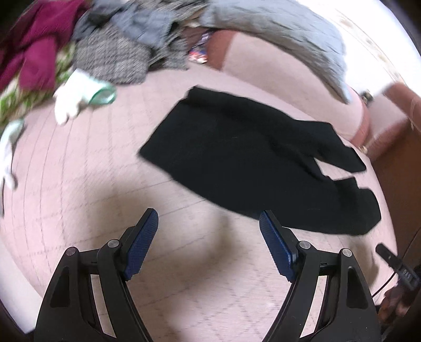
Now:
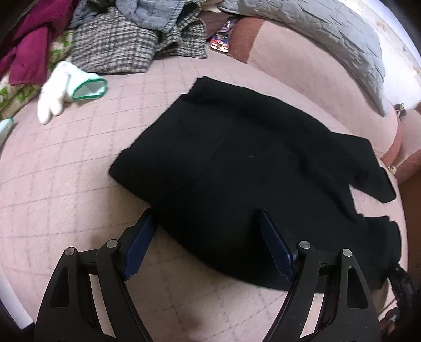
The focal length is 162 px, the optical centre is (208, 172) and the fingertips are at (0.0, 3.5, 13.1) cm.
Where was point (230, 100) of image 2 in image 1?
[215, 103]
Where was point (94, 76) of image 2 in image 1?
[107, 84]
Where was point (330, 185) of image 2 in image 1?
[302, 161]
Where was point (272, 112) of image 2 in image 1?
[247, 108]
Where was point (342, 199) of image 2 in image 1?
[312, 169]
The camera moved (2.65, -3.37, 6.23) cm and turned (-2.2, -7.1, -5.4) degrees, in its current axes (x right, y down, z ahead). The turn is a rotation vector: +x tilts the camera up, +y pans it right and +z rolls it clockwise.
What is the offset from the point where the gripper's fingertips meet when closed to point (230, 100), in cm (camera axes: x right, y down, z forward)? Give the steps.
In image 1: (215, 103)
Lens distortion: too large to triangulate
Depth by eye ≈ 17.7 cm
Right of the camera ≈ 2.6 cm
Down from the camera ≈ -8.5 cm
Offset = (right, down, depth) − fingertips = (2.6, -8.5, 17.7) − (0.0, 3.5, 13.1) = (2.6, -12.0, 4.6) cm
Between the fingers? no
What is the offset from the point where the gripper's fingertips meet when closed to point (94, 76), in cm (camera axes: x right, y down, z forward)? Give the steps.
In image 1: (107, 84)
Lens distortion: too large to triangulate
Depth by eye ≈ 15.1 cm
Right of the camera ≈ -15.8 cm
Down from the camera ≈ -13.2 cm
Offset = (right, down, depth) − fingertips = (-15.8, -13.2, 15.1) − (0.0, 3.5, 13.1) = (-15.8, -16.7, 2.0) cm
Between the fingers? no
